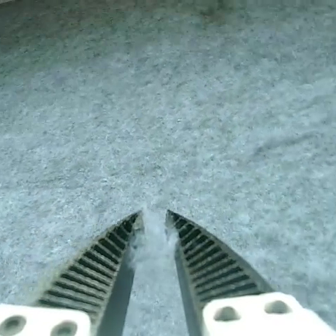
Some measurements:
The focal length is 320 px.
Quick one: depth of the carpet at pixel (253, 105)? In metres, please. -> 0.220 m
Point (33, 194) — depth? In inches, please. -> 9.1 in
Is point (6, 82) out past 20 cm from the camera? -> Yes
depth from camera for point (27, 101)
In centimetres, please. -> 29.4 cm
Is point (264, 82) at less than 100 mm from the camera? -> No
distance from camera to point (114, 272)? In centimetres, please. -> 9.6 cm
